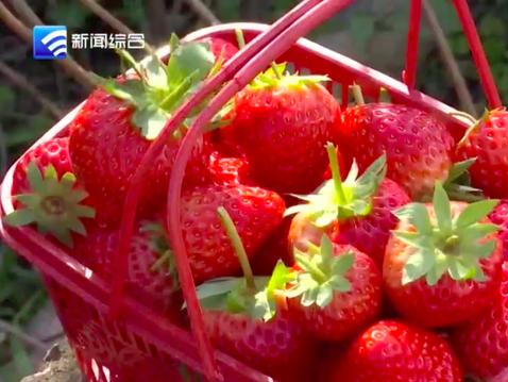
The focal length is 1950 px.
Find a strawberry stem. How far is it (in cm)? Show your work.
Pixel: (237, 247)
Edges: (220, 206), (254, 288)
Apparent span = √((254 - 220)² + (288 - 206)²) = 89 px
Real span ≈ 2.5 cm
Distance = focal length · real span / apparent span = 1950 · 2.5 / 89 = 54.8 cm
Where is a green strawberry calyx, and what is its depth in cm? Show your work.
Pixel: (162, 83)
Edges: (130, 103), (210, 51)
Apparent span = √((210 - 130)² + (103 - 51)²) = 95 px
Real span ≈ 2.8 cm
Distance = focal length · real span / apparent span = 1950 · 2.8 / 95 = 57.5 cm
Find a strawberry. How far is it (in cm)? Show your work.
Pixel: (135, 127)
Edges: (92, 197), (186, 44)
Apparent span = √((186 - 92)² + (197 - 44)²) = 180 px
Real span ≈ 5.3 cm
Distance = focal length · real span / apparent span = 1950 · 5.3 / 180 = 57.4 cm
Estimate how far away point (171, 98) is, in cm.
56.5
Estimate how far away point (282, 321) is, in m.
0.553
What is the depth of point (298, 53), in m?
0.659
